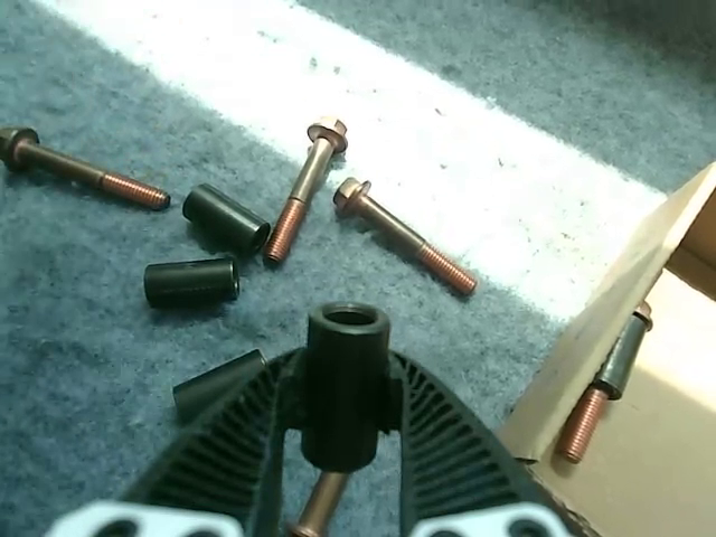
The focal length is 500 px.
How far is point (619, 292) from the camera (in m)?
0.192
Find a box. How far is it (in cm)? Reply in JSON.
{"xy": [644, 478], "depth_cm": 20.2}
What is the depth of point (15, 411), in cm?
18.7
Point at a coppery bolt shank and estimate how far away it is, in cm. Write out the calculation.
Pixel: (351, 198)
Edge pixels: (338, 187), (470, 274)
Size in pixels = sqrt((470 - 338)^2 + (274 - 187)^2) = 158 px
Real size: about 7.0 cm
Distance from the camera = focal length * real size / size in pixels = 500 * 7.0 / 158 = 22.2 cm
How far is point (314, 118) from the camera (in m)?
0.255
